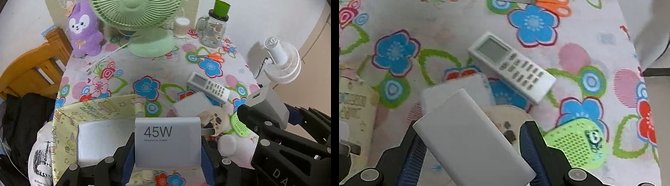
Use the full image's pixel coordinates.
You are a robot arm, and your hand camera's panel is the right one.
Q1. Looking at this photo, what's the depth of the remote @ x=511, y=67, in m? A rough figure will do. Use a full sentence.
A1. The estimated depth of the remote @ x=511, y=67 from the camera is 0.32 m.

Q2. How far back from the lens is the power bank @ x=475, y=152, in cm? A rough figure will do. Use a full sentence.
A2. Seen from the camera, the power bank @ x=475, y=152 lies at a depth of 9 cm.

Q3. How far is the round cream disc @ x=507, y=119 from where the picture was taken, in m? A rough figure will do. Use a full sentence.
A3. Relative to the camera, the round cream disc @ x=507, y=119 sits at a depth of 0.30 m.

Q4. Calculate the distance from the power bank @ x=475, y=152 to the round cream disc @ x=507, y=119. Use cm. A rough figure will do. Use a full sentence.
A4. A straight line from the power bank @ x=475, y=152 to the round cream disc @ x=507, y=119 would be 22 cm long.

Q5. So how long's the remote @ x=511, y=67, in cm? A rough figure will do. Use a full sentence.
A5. The estimate for the length of the remote @ x=511, y=67 is 12 cm.

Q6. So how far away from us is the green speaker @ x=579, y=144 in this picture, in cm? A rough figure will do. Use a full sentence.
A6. The green speaker @ x=579, y=144 has a depth from the camera of 28 cm.

